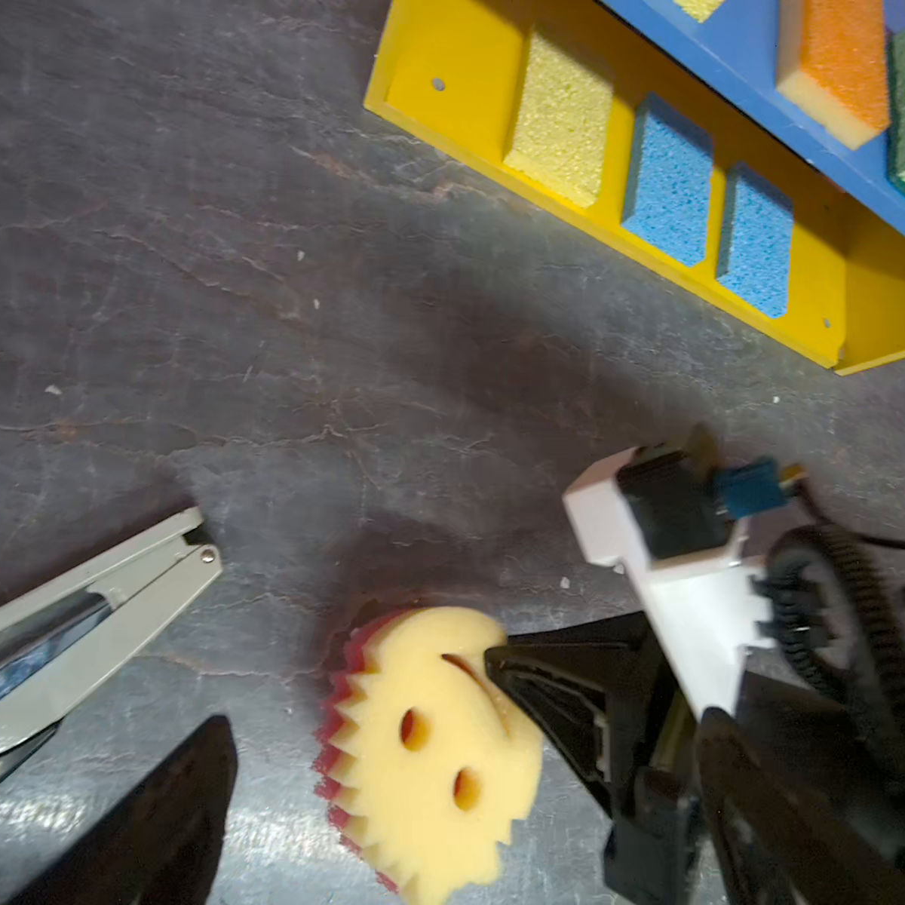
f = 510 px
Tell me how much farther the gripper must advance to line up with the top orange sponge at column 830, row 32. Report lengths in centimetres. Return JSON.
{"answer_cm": 28.8}
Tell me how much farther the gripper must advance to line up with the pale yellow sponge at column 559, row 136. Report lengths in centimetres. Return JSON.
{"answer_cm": 36.8}
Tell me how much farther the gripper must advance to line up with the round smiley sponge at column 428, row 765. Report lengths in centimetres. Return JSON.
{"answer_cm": 6.8}
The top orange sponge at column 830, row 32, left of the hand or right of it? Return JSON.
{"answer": "right"}
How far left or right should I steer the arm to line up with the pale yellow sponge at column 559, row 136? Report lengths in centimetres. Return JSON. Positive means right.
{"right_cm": 6.8}
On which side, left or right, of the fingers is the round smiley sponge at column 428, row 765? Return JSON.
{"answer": "left"}
